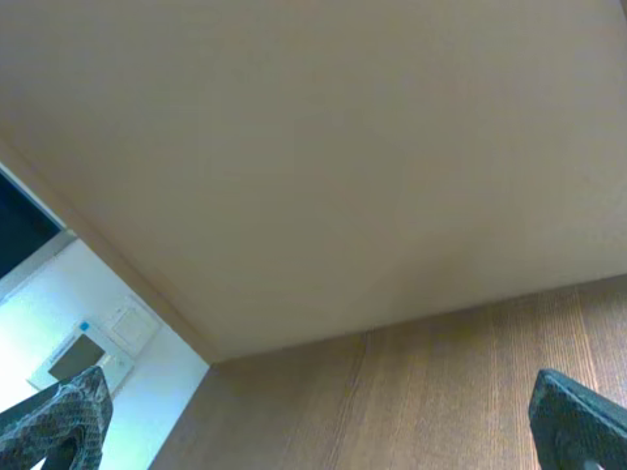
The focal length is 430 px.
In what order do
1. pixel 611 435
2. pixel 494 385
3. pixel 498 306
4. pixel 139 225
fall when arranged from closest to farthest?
pixel 611 435 → pixel 494 385 → pixel 498 306 → pixel 139 225

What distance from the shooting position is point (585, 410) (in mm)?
75

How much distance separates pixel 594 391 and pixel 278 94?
1.471 ft

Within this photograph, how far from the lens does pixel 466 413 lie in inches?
17.75

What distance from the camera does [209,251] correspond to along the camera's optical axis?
708 millimetres

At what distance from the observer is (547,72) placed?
1.271ft

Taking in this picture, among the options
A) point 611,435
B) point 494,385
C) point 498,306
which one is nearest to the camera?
point 611,435

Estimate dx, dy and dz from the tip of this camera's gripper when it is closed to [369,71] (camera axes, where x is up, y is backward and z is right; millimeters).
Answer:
(208, -350, 57)

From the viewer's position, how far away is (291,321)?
73.9 cm

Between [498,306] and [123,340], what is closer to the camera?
[498,306]

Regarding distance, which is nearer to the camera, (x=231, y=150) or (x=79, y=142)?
(x=231, y=150)

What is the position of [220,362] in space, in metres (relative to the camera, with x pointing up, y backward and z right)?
(-0.268, -0.894, -0.196)

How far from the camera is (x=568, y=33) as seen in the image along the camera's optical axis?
0.365 m

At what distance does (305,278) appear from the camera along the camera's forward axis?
66.3cm

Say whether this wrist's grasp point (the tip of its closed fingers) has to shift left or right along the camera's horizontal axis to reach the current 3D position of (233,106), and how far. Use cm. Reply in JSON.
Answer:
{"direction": "left", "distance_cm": 10.1}

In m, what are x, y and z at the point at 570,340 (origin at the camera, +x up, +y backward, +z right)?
(-0.112, -0.443, 0.273)

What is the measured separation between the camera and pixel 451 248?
535 mm

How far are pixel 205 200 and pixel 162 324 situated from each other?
1.130 feet

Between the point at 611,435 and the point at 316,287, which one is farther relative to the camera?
the point at 316,287

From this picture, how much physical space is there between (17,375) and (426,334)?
0.616m

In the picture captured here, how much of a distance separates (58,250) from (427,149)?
2.183ft

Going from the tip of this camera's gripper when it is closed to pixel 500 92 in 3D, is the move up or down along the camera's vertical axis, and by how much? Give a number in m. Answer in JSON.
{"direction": "up", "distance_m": 0.175}

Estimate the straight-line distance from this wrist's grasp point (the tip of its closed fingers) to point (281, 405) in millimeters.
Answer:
609

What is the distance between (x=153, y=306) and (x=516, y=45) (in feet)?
2.463

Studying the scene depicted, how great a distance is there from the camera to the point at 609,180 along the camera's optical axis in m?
0.421

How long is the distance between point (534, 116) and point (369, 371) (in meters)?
0.387

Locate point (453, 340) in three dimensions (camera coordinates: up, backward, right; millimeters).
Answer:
(-136, -544, 182)
